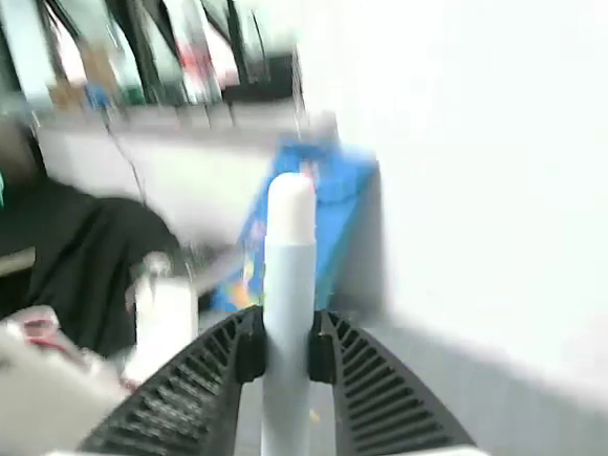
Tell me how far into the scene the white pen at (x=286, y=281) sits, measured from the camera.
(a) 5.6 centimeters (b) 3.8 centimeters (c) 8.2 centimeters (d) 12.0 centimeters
(d) 12.0 centimeters
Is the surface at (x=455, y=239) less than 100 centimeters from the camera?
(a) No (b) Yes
(b) Yes
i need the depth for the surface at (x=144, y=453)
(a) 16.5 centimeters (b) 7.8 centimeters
(b) 7.8 centimeters
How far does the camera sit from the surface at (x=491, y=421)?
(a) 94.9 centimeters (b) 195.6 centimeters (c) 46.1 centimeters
(c) 46.1 centimeters
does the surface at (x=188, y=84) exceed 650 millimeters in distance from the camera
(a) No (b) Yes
(b) Yes
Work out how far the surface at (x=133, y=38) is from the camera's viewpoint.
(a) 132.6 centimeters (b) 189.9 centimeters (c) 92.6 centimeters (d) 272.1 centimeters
(a) 132.6 centimeters
